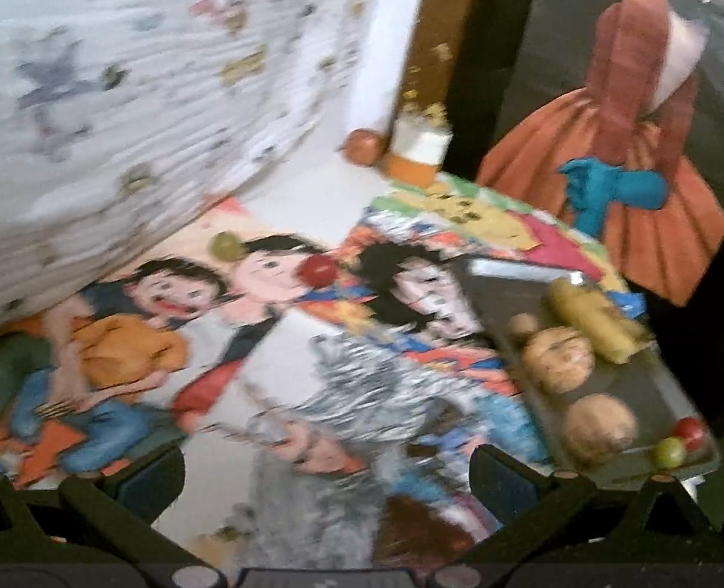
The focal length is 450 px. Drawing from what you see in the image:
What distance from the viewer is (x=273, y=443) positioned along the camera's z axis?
0.732ft

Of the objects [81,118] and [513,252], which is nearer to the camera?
[81,118]

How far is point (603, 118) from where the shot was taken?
0.780 metres

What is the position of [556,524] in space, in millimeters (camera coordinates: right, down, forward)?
(37, 41, 69)

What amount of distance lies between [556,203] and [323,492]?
87.3 cm

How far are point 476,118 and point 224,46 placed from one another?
0.705m

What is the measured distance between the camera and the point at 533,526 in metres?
0.069

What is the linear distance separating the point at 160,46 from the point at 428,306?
29.2 centimetres

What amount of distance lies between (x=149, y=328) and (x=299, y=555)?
0.582 feet

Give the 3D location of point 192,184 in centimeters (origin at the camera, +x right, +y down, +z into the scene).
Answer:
(-13.2, -8.9, 33.1)

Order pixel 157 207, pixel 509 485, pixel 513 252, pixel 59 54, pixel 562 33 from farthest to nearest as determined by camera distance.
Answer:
pixel 562 33
pixel 513 252
pixel 157 207
pixel 59 54
pixel 509 485

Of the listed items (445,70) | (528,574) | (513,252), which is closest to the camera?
(528,574)

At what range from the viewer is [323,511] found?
0.195 m

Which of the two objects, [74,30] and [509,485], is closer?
[509,485]

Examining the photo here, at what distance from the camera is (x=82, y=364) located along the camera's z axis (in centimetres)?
22.5

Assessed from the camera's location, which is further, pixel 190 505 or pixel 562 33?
pixel 562 33

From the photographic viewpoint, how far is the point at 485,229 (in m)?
0.605

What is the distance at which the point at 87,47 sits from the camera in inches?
6.96

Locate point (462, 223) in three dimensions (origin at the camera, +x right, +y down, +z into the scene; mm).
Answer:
(137, -98, 597)

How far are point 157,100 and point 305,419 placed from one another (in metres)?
0.221

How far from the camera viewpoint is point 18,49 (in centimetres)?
13.9

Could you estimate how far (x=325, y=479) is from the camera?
21.2 cm

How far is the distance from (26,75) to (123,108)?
7.4 centimetres
